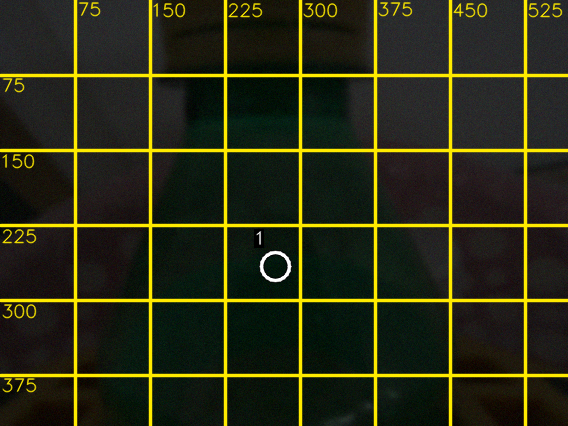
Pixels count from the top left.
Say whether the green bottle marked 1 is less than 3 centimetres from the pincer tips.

Nope.

